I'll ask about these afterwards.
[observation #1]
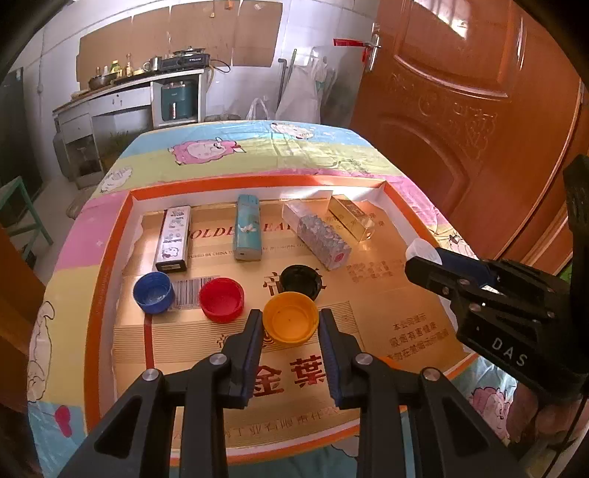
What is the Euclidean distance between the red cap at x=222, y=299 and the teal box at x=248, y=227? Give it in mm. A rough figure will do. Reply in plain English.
As the crow flies, the red cap at x=222, y=299 to the teal box at x=248, y=227 is 72 millimeters.
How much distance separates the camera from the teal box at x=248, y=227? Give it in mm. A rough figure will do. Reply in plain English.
The image puts the teal box at x=248, y=227 at a depth of 195 millimeters.
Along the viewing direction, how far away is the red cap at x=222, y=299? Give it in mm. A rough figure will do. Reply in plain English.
The distance between the lens and the red cap at x=222, y=299 is 144 millimeters.
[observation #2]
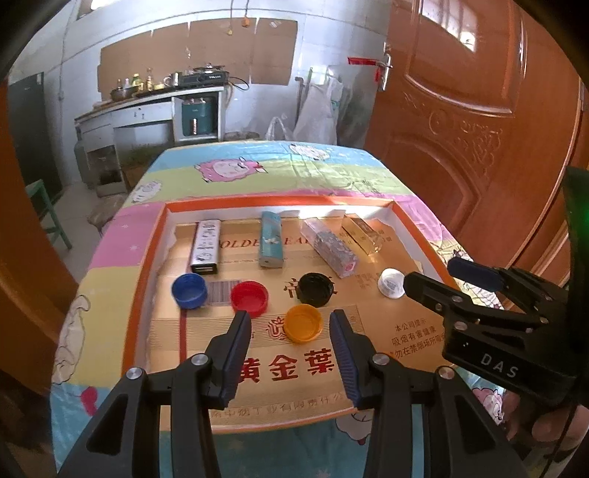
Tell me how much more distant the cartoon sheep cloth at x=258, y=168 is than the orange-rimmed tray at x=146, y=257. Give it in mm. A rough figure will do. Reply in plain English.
The additional distance from the camera to the cartoon sheep cloth at x=258, y=168, beyond the orange-rimmed tray at x=146, y=257, is 223 millimeters.
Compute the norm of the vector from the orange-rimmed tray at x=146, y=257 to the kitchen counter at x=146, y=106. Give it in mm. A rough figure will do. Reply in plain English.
Going straight from the orange-rimmed tray at x=146, y=257 to the kitchen counter at x=146, y=106 covers 1546 millimeters.
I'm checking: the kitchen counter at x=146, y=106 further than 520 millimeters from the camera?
yes
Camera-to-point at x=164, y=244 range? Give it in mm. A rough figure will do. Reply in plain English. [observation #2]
The depth at the point at x=164, y=244 is 217 millimeters.
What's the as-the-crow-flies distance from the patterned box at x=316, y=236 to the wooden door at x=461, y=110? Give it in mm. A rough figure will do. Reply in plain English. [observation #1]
Taking depth into account, the patterned box at x=316, y=236 and the wooden door at x=461, y=110 are 608 millimeters apart.
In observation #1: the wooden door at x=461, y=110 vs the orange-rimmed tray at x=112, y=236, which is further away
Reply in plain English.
Of the wooden door at x=461, y=110 and the orange-rimmed tray at x=112, y=236, the one sitting further away is the wooden door.
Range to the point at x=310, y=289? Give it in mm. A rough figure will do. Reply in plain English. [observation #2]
The distance between the lens and the point at x=310, y=289 is 187 millimeters.
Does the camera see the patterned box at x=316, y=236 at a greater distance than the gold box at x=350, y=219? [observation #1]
no
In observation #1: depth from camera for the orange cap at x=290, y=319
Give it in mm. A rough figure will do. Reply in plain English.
In camera coordinates, the orange cap at x=290, y=319 has a depth of 119 millimeters.
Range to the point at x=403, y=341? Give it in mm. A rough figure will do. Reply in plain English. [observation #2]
The point at x=403, y=341 lies at roughly 171 millimeters from the camera.
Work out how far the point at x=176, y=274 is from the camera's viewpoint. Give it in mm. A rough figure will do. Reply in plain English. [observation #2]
The estimated depth of the point at x=176, y=274 from the camera is 194 millimeters.
